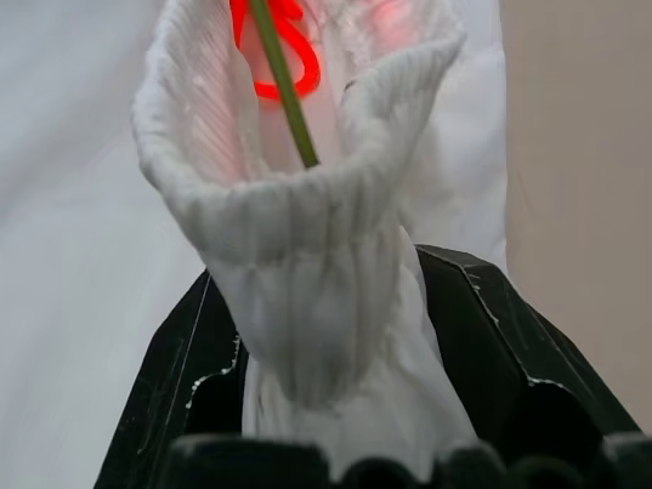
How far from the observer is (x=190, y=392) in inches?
2.30

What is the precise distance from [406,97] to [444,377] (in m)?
0.038

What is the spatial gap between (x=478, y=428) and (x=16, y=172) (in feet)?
0.597

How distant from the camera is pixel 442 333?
0.236 ft

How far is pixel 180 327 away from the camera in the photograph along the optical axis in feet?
0.218

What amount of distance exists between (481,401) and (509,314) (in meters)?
0.012

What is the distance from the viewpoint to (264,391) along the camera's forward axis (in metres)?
0.062

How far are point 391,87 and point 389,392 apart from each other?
40 millimetres

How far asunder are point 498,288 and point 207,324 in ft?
0.137

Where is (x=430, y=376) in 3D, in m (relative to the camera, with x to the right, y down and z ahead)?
(0.014, 0.017, 0.063)

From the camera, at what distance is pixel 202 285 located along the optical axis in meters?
0.072

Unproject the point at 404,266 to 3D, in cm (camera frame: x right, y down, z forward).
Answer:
(1.1, 0.3, 6.9)

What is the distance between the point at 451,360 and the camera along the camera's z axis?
0.230 ft

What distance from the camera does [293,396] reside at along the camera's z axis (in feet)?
0.204

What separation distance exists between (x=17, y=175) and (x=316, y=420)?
167 mm

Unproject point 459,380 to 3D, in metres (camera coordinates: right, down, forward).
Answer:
(0.019, 0.019, 0.069)

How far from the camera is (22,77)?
0.592ft

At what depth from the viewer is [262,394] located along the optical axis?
6.2 cm
